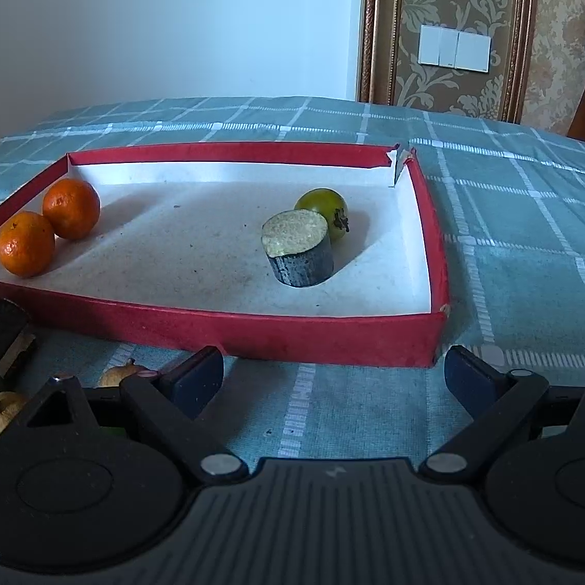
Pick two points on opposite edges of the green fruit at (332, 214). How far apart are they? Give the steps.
Physical span ≈ 3.4 cm
Edges: (307, 192), (349, 229)
Span in the image = √((349 − 307)² + (229 − 192)²) = 56 px
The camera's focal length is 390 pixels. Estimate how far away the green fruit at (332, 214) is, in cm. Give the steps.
Depth = focal length × physical span / span in the image = 390 × 3.4 / 56 = 23.7 cm
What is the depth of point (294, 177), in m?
0.303
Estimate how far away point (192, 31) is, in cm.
69.6
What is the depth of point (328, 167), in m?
0.301
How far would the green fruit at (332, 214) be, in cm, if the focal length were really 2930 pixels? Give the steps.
Depth = focal length × physical span / span in the image = 2930 × 3.4 / 56 = 177.9 cm
